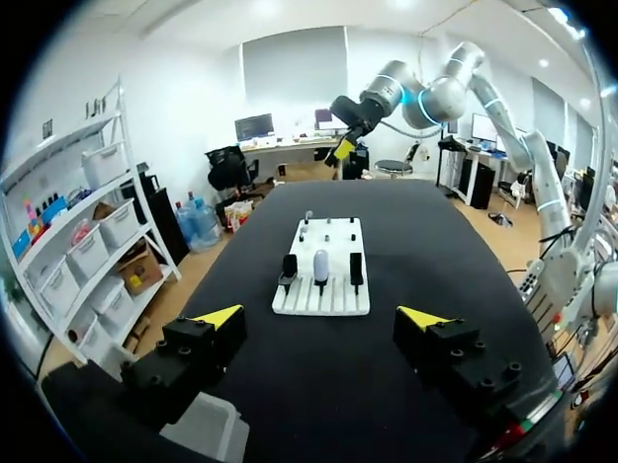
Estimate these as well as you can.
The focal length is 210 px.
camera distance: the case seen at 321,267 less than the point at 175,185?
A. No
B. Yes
B. Yes
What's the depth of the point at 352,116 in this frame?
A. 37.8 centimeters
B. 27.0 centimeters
A. 37.8 centimeters
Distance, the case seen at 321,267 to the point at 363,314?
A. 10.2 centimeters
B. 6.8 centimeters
A. 10.2 centimeters
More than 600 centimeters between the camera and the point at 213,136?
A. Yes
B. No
B. No
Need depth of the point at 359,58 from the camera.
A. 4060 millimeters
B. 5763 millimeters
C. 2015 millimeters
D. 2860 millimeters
C. 2015 millimeters
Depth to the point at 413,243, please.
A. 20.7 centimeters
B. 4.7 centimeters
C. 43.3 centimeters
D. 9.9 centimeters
C. 43.3 centimeters
